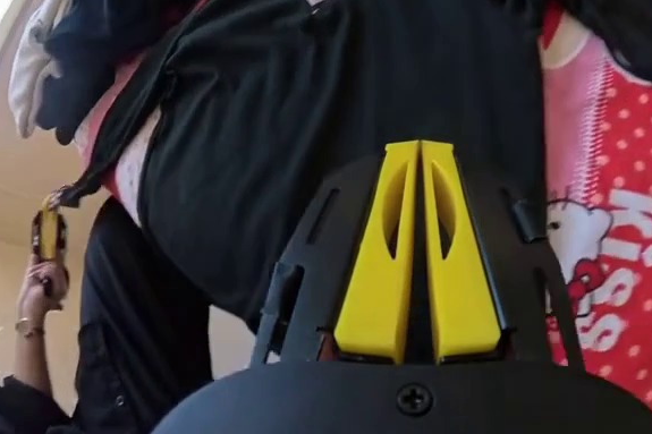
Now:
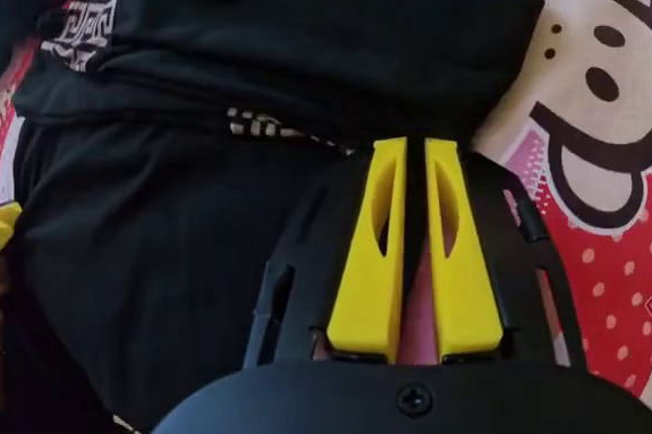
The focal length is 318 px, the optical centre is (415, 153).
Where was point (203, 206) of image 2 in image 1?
[384, 103]
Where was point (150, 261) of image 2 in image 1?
[338, 150]
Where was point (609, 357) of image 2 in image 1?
out of view
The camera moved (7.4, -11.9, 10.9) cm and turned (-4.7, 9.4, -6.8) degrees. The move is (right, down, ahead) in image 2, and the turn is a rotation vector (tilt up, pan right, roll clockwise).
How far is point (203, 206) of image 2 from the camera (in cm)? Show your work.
Match in image 1: (384, 103)
Lens distortion: too large to triangulate
Estimated depth ≈ 19.3 cm
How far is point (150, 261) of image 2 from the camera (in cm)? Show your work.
Match in image 1: (338, 150)
Lens distortion: too large to triangulate
Estimated depth ≈ 17.9 cm
